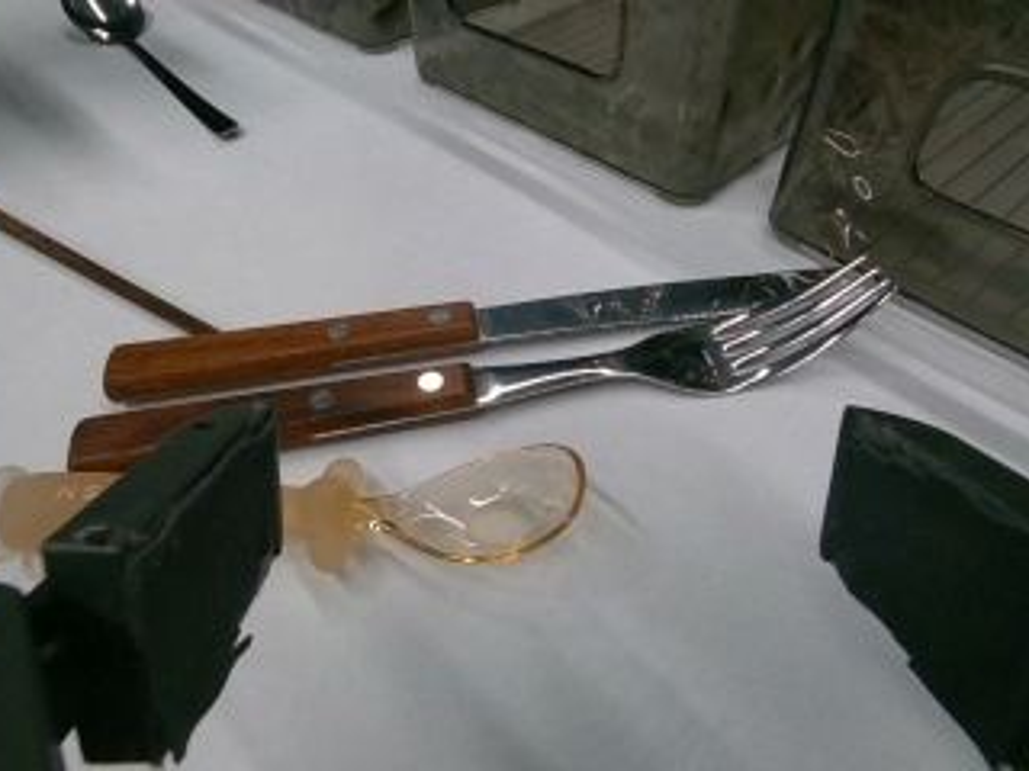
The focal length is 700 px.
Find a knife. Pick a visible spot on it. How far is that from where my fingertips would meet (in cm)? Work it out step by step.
Where the fingertips would meet: pixel (537, 426), depth ≈ 11.2 cm
Knife: pixel (268, 354), depth ≈ 17.9 cm
Ahead = object depth - fingertip depth = 17.9 - 11.2 = 6.7 cm
Right of the fingertips ≈ -6.3 cm
Down from the fingertips ≈ -1.4 cm
Distance = √(ahead² + right² + down²) = √(6.7² + (-6.3)² + (-1.4)²) = 9.3 cm
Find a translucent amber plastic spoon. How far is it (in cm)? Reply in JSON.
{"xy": [480, 515], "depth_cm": 15.3}
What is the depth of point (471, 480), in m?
0.158
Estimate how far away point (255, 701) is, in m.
0.131
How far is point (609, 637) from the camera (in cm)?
13.5
